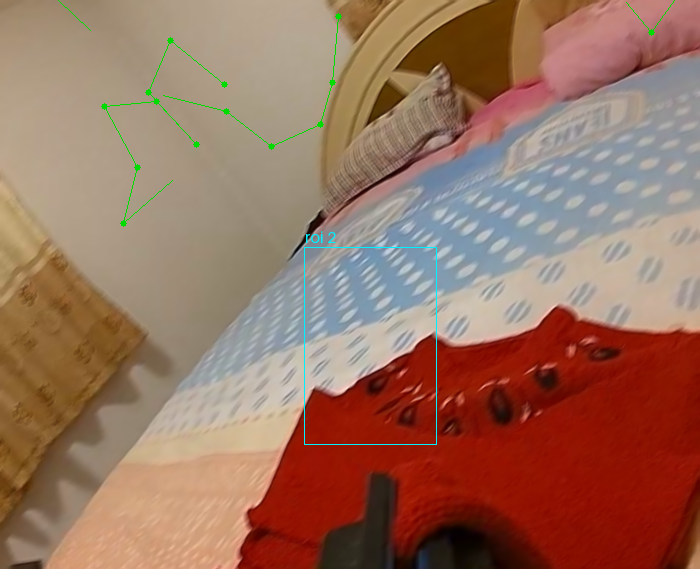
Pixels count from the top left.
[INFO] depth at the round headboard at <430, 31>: 156 centimetres.
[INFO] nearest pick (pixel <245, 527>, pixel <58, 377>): Pixel <245, 527>.
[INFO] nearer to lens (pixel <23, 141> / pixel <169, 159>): Pixel <23, 141>.
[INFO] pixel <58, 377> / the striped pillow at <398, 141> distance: 152 centimetres.
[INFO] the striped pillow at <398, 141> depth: 159 centimetres.
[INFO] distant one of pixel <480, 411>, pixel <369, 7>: Pixel <369, 7>.
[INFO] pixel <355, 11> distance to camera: 165 centimetres.
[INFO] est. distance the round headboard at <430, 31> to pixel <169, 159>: 141 centimetres.
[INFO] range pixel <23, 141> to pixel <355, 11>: 154 centimetres.
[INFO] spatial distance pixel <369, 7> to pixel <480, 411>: 172 centimetres.
